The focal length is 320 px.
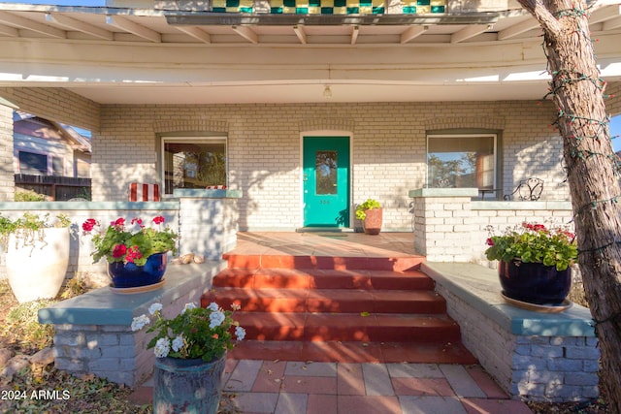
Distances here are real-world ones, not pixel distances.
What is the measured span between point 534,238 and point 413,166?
13.5ft

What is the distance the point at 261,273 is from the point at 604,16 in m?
5.02

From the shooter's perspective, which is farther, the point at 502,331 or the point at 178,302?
the point at 178,302

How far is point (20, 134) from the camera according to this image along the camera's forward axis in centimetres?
1152

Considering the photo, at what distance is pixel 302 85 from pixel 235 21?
1.74 metres

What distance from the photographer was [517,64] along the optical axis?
450 cm

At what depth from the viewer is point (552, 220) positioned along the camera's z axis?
3756mm

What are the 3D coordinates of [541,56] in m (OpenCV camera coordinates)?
(3.22, -2.09, 4.41)

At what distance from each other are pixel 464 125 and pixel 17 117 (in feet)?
44.7

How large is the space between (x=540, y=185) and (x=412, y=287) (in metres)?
4.53

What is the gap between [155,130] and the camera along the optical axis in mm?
6457

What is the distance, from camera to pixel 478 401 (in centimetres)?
214

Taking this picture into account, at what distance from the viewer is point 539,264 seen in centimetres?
228

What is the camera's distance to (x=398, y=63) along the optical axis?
4.55 meters

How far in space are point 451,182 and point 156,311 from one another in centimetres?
607

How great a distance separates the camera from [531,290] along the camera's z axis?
232cm

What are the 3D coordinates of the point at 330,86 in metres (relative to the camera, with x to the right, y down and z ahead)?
(0.33, -2.01, 5.30)

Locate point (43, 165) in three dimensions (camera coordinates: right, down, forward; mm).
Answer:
(-10365, -1618, 12297)

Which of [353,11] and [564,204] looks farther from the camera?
[353,11]

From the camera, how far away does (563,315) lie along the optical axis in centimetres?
226

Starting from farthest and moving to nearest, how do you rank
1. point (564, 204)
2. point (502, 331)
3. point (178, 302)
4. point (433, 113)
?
point (433, 113) → point (564, 204) → point (178, 302) → point (502, 331)

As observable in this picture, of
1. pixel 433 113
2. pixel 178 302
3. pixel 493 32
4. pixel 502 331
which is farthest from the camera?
pixel 433 113

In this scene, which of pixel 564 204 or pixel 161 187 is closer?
pixel 564 204
